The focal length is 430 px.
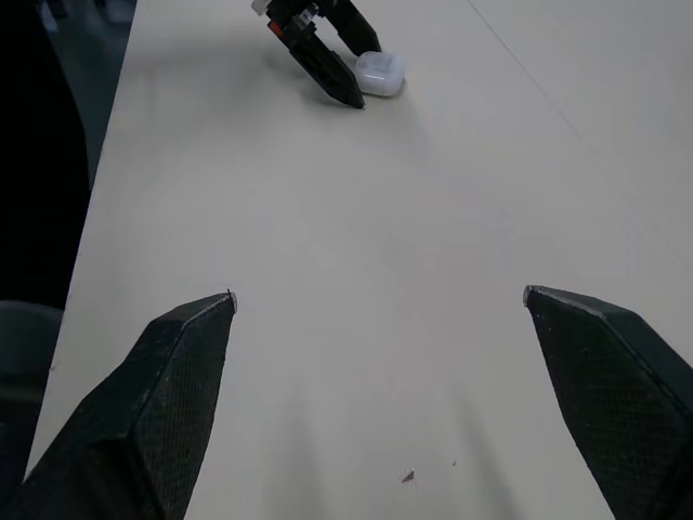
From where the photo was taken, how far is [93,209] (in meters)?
0.29

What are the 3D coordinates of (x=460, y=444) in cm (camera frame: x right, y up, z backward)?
(5.3, -8.8, -19.7)

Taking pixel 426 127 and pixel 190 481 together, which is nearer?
pixel 190 481

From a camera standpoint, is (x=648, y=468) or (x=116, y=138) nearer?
(x=648, y=468)

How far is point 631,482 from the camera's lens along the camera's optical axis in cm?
6.6

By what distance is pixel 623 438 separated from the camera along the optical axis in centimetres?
6.7

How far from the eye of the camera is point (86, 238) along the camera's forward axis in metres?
0.27

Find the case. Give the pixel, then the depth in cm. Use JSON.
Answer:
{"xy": [380, 73], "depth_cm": 36.3}

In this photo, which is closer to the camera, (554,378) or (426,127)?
(554,378)

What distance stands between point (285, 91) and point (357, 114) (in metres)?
0.07

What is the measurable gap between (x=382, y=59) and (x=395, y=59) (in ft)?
0.04

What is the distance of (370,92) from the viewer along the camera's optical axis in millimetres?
368

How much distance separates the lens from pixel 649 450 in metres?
0.06

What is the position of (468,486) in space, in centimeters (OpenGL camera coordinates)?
(5.4, -10.3, -18.7)

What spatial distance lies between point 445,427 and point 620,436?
5.65 inches

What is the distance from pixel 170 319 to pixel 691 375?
8.6 centimetres

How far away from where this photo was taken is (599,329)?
0.240ft

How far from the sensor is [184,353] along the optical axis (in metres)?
0.07
